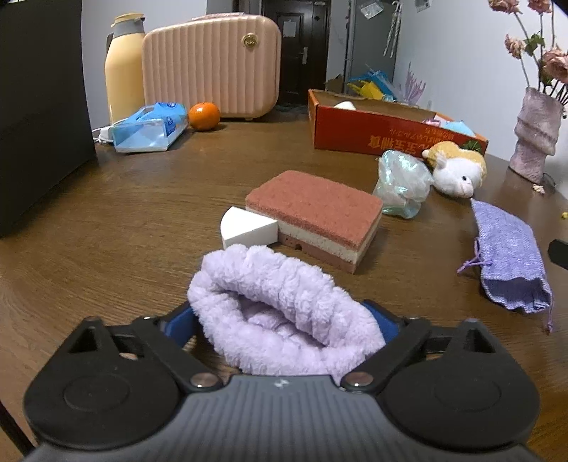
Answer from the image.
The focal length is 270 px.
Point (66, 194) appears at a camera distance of 10.9in.
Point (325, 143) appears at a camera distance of 15.4in.
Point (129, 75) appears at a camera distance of 18.6in.
